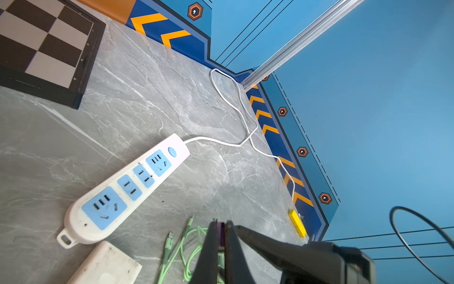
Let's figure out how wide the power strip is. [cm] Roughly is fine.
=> 5 cm
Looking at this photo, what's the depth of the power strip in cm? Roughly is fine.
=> 21 cm
